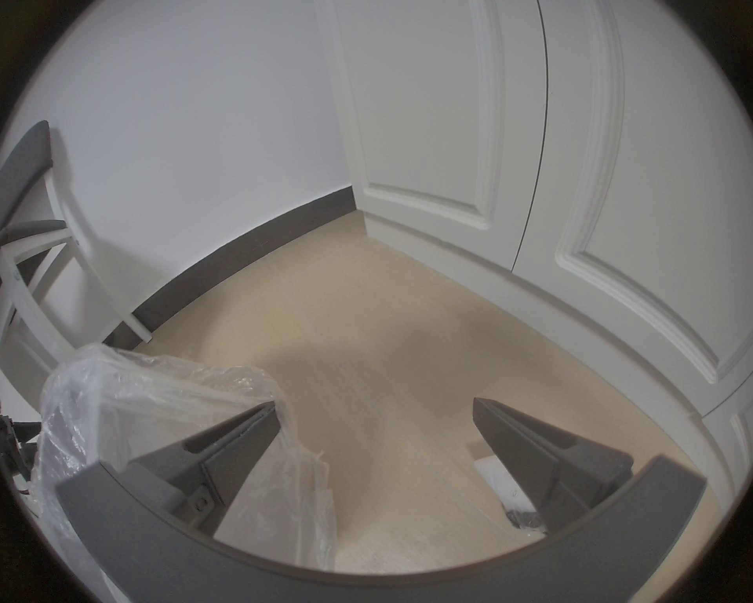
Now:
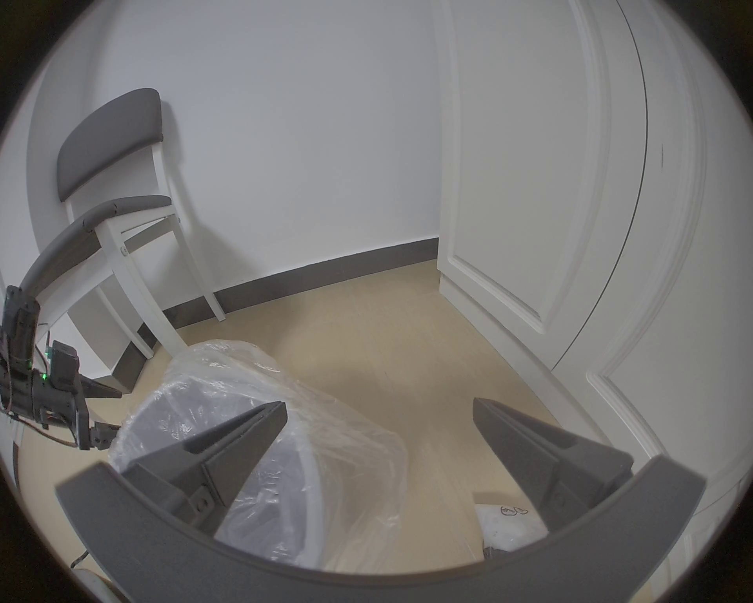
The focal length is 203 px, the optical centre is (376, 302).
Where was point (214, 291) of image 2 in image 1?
[131, 311]
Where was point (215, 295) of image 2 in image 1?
[134, 314]
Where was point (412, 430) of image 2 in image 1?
[367, 390]
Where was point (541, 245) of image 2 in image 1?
[454, 125]
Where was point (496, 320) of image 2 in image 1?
[433, 239]
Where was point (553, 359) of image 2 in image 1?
[510, 256]
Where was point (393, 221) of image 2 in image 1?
[302, 175]
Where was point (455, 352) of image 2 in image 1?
[397, 289]
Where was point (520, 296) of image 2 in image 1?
[450, 196]
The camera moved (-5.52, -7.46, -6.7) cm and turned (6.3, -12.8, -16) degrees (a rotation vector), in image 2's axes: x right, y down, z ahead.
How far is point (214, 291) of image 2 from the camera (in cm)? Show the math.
In image 1: (131, 311)
Lens distortion: too large to triangulate
Depth by eye ≈ 58.0 cm
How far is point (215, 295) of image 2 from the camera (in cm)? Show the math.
In image 1: (134, 314)
Lens distortion: too large to triangulate
Depth by eye ≈ 58.9 cm
